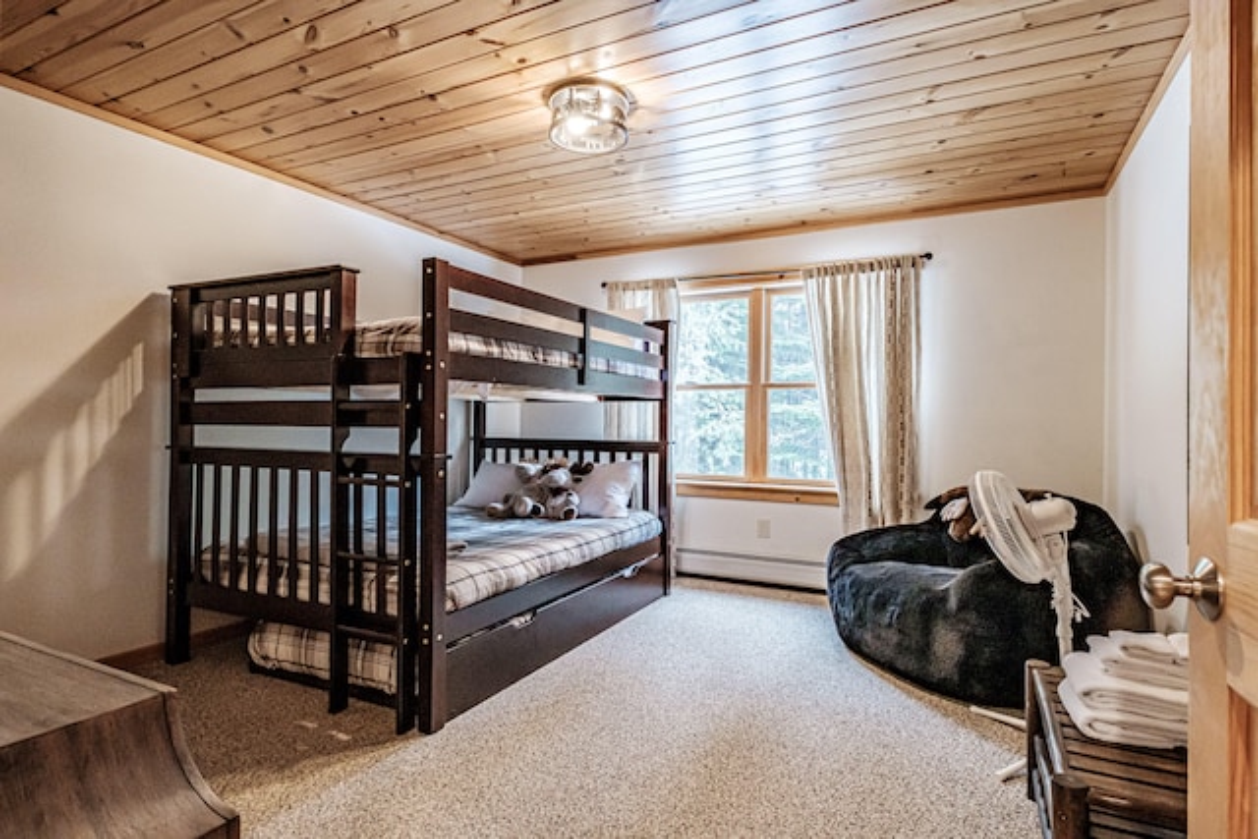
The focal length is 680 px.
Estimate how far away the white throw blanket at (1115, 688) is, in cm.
142.3
